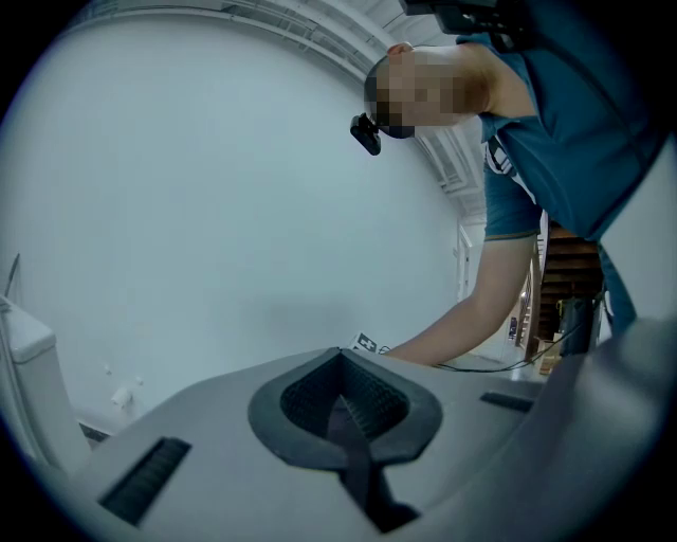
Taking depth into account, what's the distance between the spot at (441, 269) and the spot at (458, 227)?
Roughly 1157 mm
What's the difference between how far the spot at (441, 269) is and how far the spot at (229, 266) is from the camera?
Roughly 1156 mm
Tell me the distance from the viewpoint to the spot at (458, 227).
Roughly 2195 mm
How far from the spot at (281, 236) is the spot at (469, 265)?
Roughly 3629 mm
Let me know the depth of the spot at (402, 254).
Roughly 1131 mm
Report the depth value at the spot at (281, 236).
Roughly 617 mm
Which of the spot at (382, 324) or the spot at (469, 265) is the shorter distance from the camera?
The spot at (382, 324)
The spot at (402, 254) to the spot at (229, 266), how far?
Roughly 1068 mm
